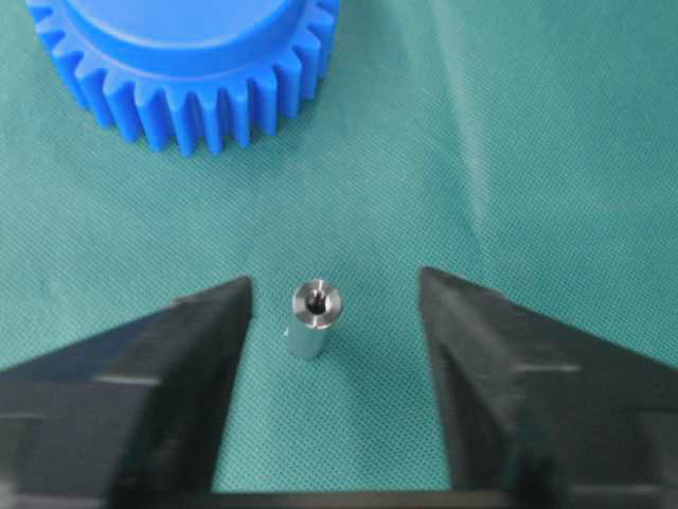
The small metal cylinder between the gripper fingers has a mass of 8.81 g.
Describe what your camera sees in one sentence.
A small silvery metal cylinder with a hole in its end sits on a green fabric surface between two dark, blurry gripper fingers, with part of a blue toothed gear at the top left.

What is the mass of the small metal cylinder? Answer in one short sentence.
Its mass is 8.81 g.

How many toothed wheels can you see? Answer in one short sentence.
I can see one toothed wheel.

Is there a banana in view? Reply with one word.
No

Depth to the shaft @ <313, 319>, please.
15.7 cm

